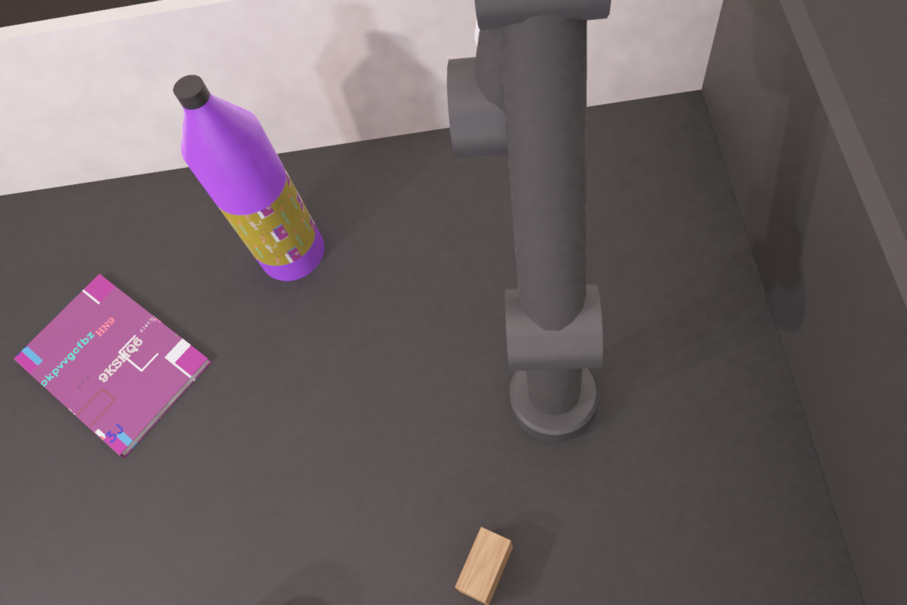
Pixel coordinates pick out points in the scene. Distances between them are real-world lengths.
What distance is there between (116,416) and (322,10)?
1.773ft

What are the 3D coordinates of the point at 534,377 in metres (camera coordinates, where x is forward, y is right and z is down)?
(0.719, 0.079, 0.074)

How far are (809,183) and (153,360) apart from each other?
2.528 feet

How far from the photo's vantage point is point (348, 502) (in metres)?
0.818

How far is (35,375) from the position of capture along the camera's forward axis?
3.048ft

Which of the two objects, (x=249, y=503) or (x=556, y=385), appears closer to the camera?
(x=556, y=385)

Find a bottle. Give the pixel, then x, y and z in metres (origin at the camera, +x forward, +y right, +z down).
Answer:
[247, 181], at (0.778, -0.218, -0.128)

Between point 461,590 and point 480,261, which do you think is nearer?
point 461,590

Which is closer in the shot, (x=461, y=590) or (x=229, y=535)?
(x=461, y=590)

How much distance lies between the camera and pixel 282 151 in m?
1.056

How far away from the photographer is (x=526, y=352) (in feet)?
2.083

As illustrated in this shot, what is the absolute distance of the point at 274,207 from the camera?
2.730ft

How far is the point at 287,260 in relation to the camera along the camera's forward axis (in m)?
0.916

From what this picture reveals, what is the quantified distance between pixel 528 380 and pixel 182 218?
57.0 cm

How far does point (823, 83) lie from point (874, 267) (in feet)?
0.597

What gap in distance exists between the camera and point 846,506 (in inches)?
28.41

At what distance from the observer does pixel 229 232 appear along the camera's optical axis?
3.304 feet

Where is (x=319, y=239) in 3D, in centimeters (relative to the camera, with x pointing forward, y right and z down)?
(95.4, -17.4, -8.2)
